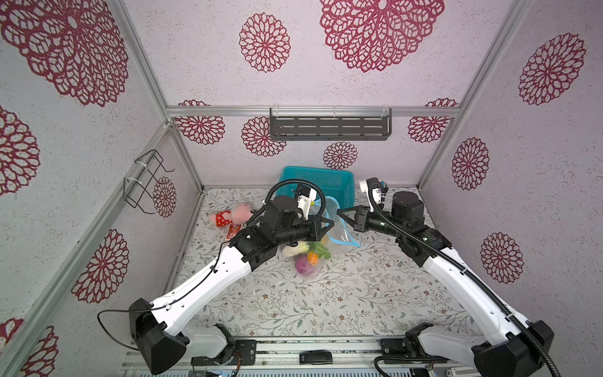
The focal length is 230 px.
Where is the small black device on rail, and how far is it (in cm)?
(307, 357), 72.3 cm
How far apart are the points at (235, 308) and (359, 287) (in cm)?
47.0
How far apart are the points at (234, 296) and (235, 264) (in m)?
0.479
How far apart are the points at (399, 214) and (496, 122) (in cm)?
59.5
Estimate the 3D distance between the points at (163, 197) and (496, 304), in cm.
108.7
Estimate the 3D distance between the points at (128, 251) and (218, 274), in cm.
51.3
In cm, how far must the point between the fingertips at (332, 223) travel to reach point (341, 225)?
3.9
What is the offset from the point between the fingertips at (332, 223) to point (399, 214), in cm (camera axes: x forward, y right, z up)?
-11.5, 14.4, 2.8
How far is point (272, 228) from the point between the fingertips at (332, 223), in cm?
22.3
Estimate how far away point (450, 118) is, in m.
0.989
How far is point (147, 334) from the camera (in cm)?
38.1
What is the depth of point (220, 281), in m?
0.451
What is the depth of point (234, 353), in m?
0.744
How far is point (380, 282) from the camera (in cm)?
90.7
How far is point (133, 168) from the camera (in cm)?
77.6
